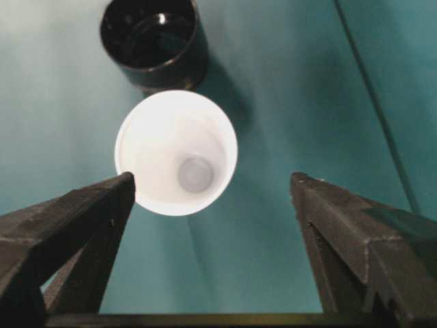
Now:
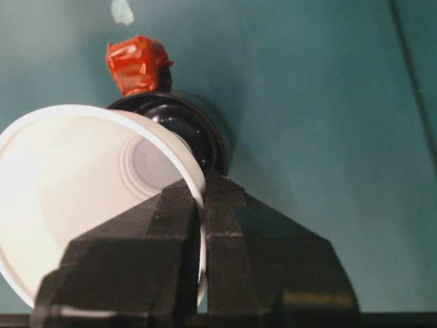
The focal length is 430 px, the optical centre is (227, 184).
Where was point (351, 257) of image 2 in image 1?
[303, 147]
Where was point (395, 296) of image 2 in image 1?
[343, 181]
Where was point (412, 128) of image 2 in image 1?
[343, 49]
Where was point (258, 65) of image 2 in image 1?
[231, 12]
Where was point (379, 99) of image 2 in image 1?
[317, 31]
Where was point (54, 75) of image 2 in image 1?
[90, 21]
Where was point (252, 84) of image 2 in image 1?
[227, 24]
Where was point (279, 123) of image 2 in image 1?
[245, 48]
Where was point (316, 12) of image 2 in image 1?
out of view
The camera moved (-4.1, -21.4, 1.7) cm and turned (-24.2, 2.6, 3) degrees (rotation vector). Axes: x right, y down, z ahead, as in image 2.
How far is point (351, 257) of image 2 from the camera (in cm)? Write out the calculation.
Match in image 1: (303, 147)
Lens distortion: small
Corrected for the turn = (303, 147) rotated by (24.2, -2.6, -3) degrees = (284, -59)
Parallax in y = -59 - 257 = -316 px
Pixels from centre = -59 - 184 = -243 px
Depth = (focal length × move down - pixels from centre × move ahead) / parallax = (430 × (-21.4) - (-243) × 1.7) / (-316) = (-9202 - (-413.1)) / (-316) = -8788.9 / (-316) = 27.8 cm
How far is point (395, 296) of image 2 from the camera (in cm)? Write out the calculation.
Match in image 1: (343, 181)
Lens distortion: small
Corrected for the turn = (343, 181) rotated by (24.2, -2.6, -3) degrees = (327, -18)
Parallax in y = -18 - 296 = -314 px
Pixels from centre = -18 - 184 = -202 px
Depth = (focal length × move down - pixels from centre × move ahead) / parallax = (430 × (-21.4) - (-202) × 1.7) / (-314) = (-9202 - (-343.4)) / (-314) = -8858.6 / (-314) = 28.2 cm
